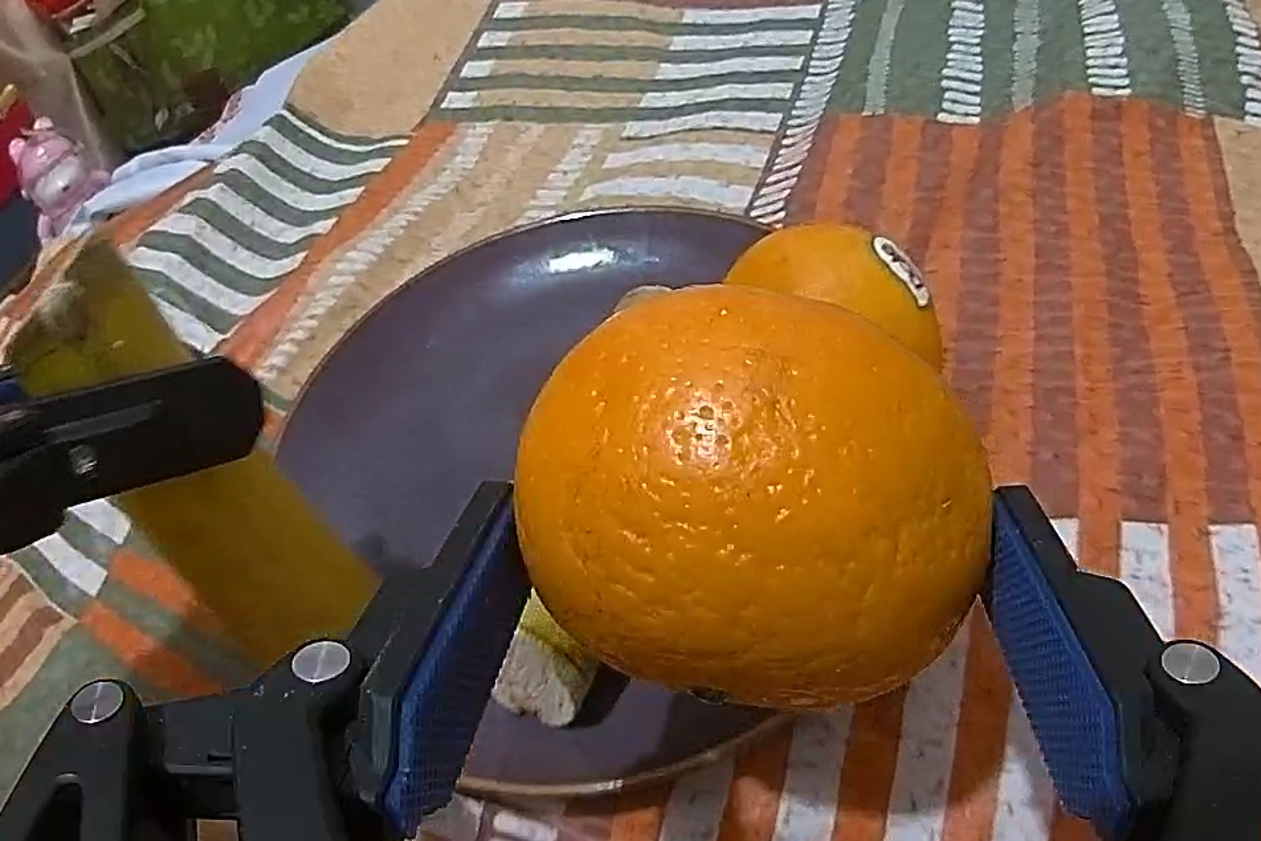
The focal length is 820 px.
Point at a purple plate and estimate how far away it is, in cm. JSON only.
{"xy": [415, 411], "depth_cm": 24.1}
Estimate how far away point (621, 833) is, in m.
0.151
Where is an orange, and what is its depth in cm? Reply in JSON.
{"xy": [754, 499], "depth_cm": 8.9}
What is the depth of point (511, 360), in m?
0.253
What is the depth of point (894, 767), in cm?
15.5
